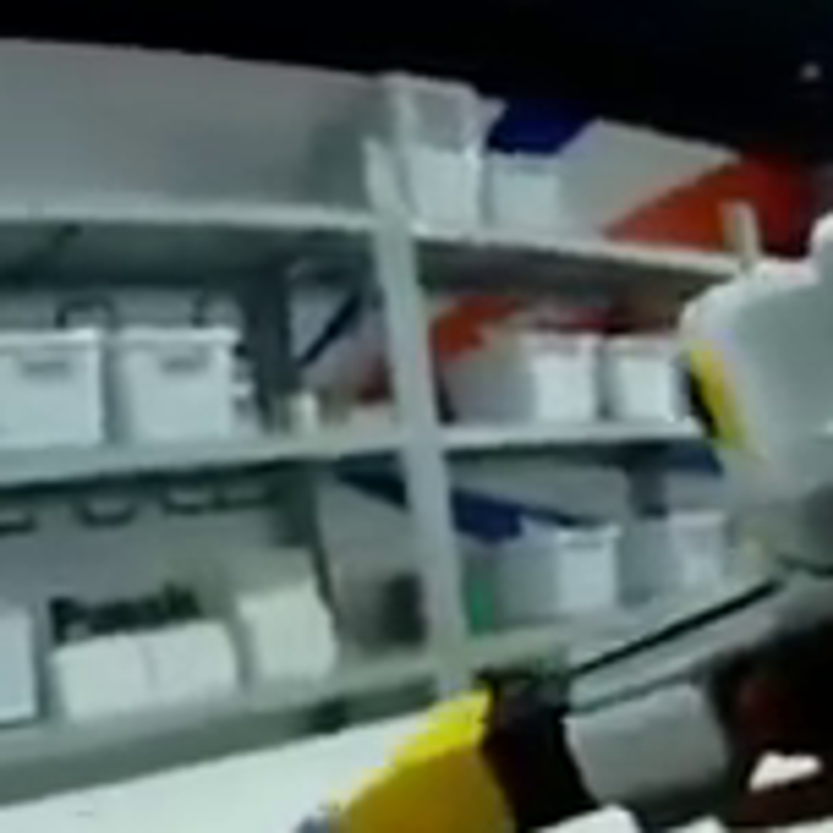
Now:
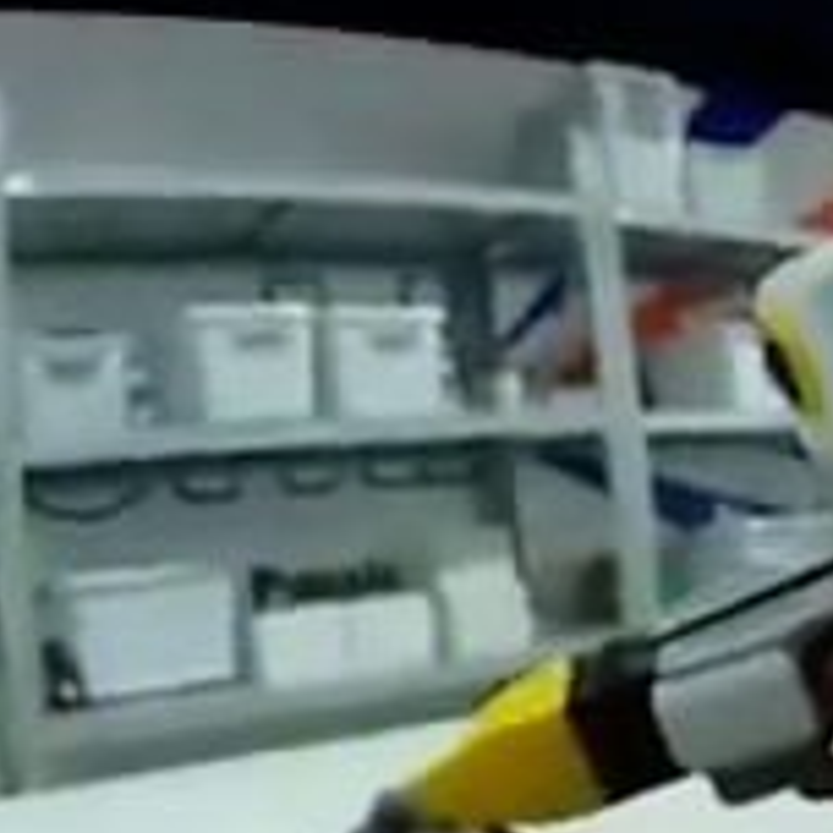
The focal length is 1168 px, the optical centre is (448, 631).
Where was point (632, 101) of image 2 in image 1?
[429, 113]
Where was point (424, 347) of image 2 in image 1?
[216, 369]
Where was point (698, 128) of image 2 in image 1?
[498, 140]
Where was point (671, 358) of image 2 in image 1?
[471, 373]
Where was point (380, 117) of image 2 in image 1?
[176, 135]
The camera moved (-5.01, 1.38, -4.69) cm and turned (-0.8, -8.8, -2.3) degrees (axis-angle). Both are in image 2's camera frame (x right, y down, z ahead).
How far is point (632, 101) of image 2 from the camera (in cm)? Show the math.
Same point in image 1: (429, 113)
Lens distortion: too large to triangulate
Estimated depth ≈ 298.3 cm
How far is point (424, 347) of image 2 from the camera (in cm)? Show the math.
Same point in image 1: (216, 369)
Lens distortion: too large to triangulate
Estimated depth ≈ 259.9 cm
